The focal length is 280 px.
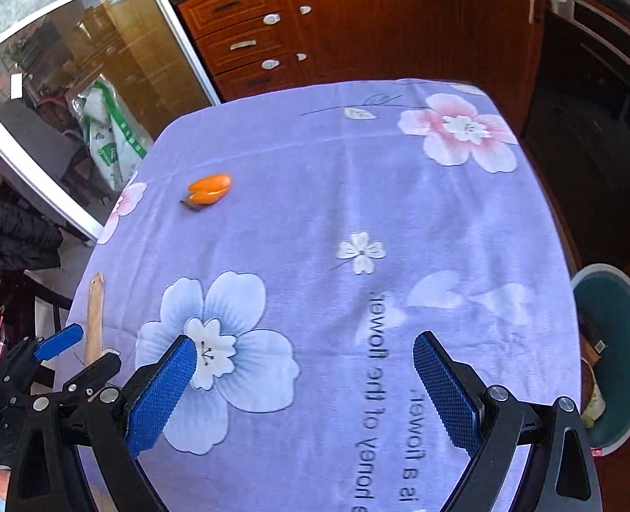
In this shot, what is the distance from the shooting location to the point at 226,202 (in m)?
0.293

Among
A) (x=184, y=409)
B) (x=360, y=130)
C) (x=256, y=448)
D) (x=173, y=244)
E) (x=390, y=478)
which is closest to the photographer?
(x=390, y=478)

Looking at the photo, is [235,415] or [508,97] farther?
[508,97]

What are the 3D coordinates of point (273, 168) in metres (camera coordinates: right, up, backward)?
(-0.047, 0.101, -0.304)

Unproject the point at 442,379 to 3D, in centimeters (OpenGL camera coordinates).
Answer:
(4.5, -4.3, -8.3)

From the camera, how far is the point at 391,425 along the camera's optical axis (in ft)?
0.517

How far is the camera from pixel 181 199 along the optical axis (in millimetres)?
318

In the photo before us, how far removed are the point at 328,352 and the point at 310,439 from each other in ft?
0.217

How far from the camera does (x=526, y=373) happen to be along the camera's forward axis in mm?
148

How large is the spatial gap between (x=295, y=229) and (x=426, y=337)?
0.174 meters

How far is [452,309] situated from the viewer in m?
0.188

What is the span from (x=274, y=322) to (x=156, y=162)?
1.163 feet

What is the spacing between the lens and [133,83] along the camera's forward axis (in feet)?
2.284

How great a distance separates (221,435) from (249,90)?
54.20 inches

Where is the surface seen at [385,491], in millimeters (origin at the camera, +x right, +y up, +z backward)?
(50, -159, -133)

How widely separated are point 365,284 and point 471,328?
0.296 ft

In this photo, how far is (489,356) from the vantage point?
16.3 cm

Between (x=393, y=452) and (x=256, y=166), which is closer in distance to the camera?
(x=393, y=452)

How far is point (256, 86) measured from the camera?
3.707ft

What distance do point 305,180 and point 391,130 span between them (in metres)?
0.124

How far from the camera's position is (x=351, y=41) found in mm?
922

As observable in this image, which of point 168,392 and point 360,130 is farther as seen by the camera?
point 360,130

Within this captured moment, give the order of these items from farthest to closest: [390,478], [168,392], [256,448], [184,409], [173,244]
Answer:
[173,244]
[184,409]
[256,448]
[390,478]
[168,392]
